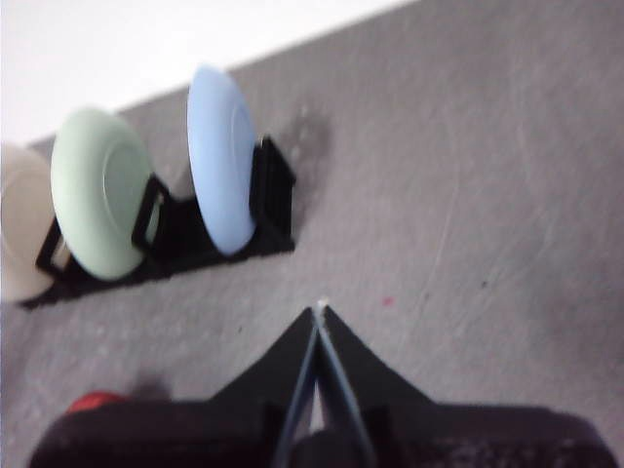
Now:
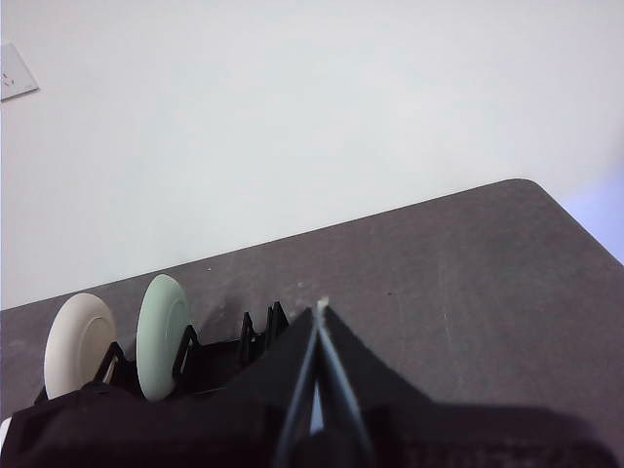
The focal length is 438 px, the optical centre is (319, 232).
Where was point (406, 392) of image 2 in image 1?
on the gripper
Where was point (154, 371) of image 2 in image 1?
[98, 247]
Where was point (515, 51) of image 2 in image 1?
out of view
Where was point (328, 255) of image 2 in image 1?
[342, 65]
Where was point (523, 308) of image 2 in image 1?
out of view
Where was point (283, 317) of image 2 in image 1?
[279, 158]
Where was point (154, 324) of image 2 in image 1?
[78, 182]
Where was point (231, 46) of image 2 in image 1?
out of view
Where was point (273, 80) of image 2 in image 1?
out of view
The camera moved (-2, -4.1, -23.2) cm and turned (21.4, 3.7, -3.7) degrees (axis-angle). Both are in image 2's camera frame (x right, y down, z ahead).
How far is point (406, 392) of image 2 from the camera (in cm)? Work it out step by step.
Same point in image 1: it moves with the camera, so can't triangulate
Estimated depth ~ 8.3 cm
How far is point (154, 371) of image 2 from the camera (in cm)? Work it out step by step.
Same point in image 1: (98, 247)
Lens distortion: small
With the camera's turn undone = (98, 247) rotated by (-21.4, -3.7, 3.7) degrees = (34, 407)
Parallax in x = 34 - 154 = -120 px
Pixels from centre = 34 - 319 = -285 px
Depth = (focal length * move right - pixels from centre * move ahead) / parallax = (438 * (-2) - (-285) * (-23.2)) / (-120) = (-876 - 6612) / (-120) = -7488 / (-120) = 62.4 cm
